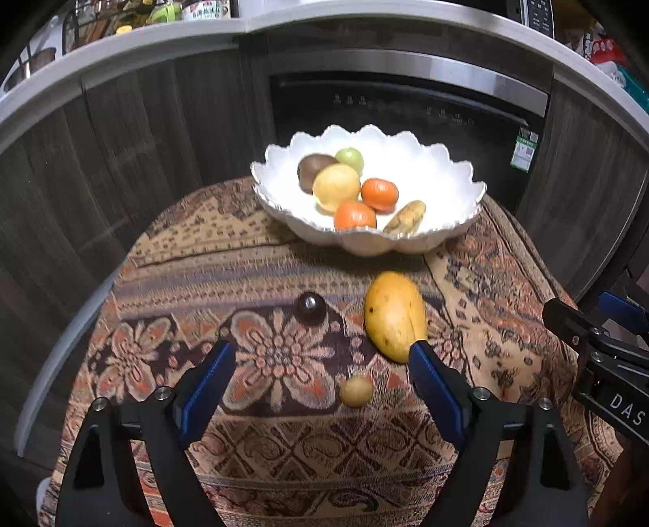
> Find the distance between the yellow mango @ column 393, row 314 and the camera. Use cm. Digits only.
17.6
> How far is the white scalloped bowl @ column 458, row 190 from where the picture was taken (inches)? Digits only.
10.8
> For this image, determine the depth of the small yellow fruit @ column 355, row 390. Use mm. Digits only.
152
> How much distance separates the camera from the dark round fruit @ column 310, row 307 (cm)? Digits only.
19.8
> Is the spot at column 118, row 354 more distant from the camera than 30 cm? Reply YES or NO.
NO
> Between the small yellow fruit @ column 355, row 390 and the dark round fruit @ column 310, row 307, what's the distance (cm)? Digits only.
7.6
